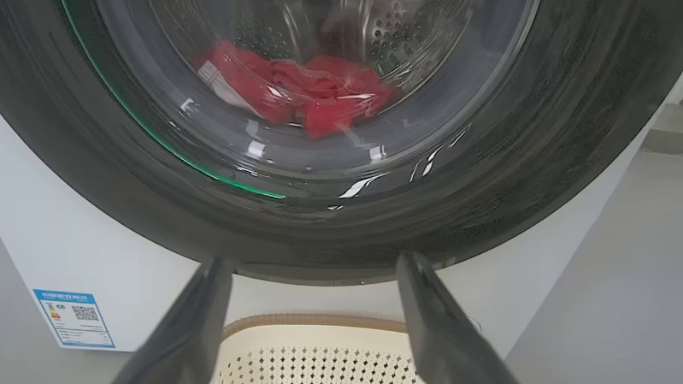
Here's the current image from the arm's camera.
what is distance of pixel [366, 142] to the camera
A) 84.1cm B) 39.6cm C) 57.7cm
B)
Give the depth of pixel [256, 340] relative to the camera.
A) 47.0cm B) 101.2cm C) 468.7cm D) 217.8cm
A)
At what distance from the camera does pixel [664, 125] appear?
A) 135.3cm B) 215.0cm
A)
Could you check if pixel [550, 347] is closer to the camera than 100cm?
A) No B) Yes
B)
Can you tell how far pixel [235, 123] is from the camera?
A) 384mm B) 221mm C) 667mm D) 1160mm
A)
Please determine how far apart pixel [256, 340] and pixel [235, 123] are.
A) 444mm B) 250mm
B)
